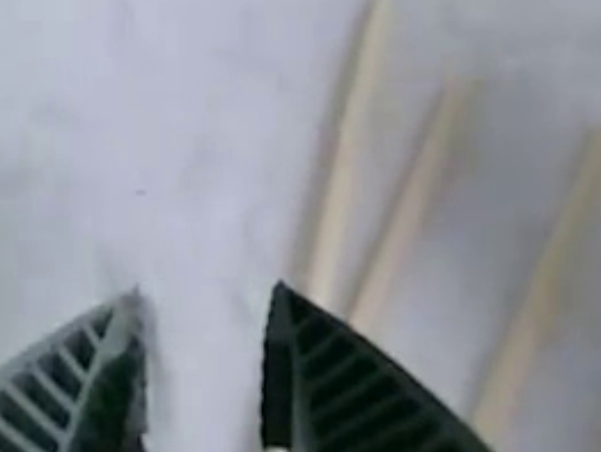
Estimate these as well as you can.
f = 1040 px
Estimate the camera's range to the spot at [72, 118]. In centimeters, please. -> 20.1 cm
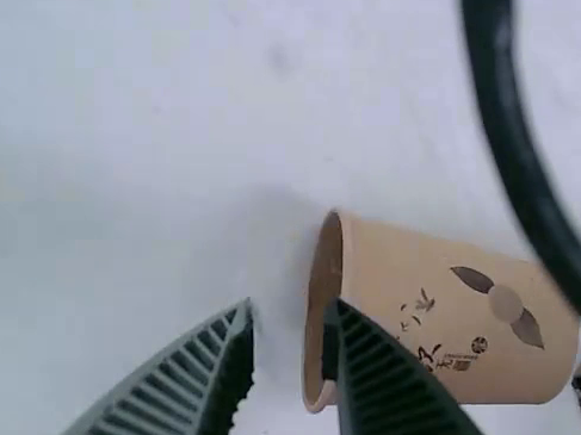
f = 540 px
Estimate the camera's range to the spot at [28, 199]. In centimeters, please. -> 21.4 cm
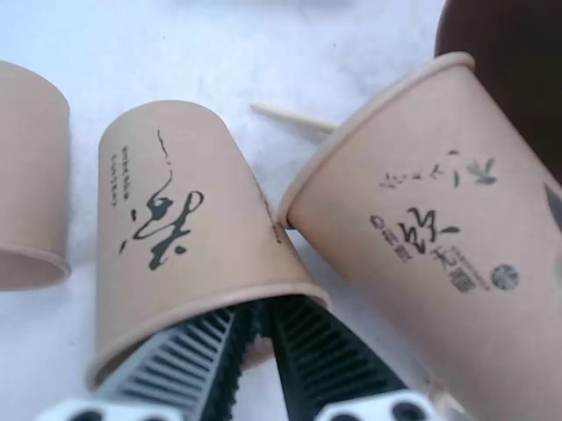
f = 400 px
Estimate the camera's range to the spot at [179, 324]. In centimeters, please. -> 11.5 cm
